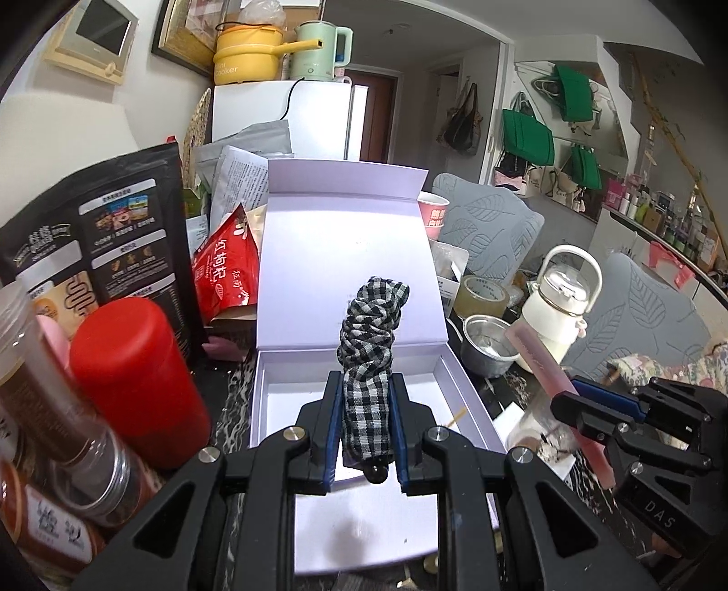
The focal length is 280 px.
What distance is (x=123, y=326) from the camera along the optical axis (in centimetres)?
15.1

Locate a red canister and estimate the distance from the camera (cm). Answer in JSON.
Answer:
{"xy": [136, 377], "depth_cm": 14.2}

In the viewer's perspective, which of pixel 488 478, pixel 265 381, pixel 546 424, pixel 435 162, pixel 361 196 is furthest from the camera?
pixel 435 162

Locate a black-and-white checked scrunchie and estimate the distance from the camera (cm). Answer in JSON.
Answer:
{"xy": [370, 327], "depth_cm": 11.8}

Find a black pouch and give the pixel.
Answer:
(95, 237)

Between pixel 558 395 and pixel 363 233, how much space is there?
0.973 feet

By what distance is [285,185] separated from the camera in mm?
349

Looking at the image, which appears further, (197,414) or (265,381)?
(265,381)

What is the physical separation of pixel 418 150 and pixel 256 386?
3.168m

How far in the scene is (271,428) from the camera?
0.866ft

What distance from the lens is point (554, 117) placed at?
140.9 cm

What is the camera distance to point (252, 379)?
1.047ft

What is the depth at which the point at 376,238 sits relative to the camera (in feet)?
1.175

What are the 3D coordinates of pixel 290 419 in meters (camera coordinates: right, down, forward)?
(-0.077, 0.120, 0.277)

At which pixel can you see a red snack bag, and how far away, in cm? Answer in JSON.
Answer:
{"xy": [224, 264], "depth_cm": 31.5}

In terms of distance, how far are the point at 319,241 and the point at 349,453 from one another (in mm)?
281

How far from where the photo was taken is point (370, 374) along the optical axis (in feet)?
0.358

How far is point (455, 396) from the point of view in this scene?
30.0 centimetres

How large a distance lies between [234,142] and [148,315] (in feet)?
1.274

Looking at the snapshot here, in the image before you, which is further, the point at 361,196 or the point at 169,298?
the point at 361,196

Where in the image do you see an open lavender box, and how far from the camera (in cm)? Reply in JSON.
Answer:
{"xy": [454, 377], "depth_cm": 30.6}

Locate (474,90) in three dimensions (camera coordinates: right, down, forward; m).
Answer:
(0.876, -1.701, 1.560)
